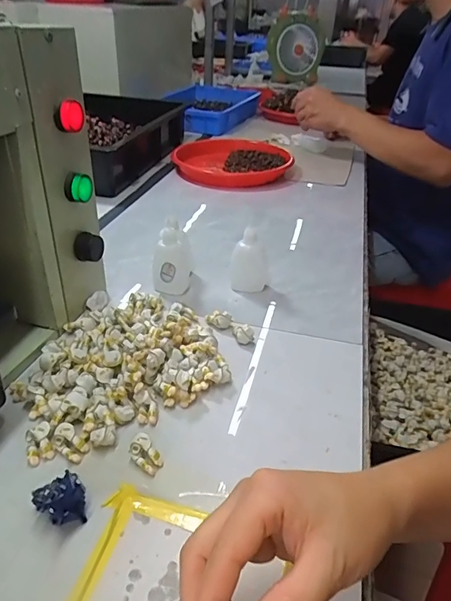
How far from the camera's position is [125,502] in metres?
0.32

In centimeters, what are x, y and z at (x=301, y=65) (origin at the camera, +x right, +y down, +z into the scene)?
(36.1, -111.7, 212.4)

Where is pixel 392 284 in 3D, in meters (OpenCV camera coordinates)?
(0.439, -0.043, 1.177)

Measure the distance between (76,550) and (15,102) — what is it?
0.33m

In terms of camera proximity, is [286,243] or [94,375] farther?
[286,243]

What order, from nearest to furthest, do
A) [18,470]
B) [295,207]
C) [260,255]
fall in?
[18,470] → [260,255] → [295,207]

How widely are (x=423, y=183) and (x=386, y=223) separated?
157 millimetres

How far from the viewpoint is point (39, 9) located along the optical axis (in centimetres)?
116.8

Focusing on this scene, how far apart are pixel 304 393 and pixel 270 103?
1.23 m

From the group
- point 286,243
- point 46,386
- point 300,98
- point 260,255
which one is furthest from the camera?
point 300,98

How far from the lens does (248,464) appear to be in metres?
0.36

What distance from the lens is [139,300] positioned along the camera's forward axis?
52.0 centimetres

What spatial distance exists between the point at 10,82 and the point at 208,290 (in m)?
0.31

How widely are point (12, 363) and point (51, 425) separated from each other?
4.54 inches

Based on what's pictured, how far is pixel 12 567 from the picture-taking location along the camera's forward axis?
0.28 metres

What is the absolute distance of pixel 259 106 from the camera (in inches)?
57.23

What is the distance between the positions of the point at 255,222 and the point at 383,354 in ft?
1.08

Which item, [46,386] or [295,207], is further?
[295,207]

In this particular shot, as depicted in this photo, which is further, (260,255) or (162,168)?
(162,168)

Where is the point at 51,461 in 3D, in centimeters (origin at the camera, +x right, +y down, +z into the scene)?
(-13.4, 12.4, 34.5)

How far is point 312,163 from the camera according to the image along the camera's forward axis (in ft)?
3.45

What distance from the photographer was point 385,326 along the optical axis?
0.82 metres

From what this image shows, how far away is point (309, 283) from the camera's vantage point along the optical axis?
58.0 centimetres
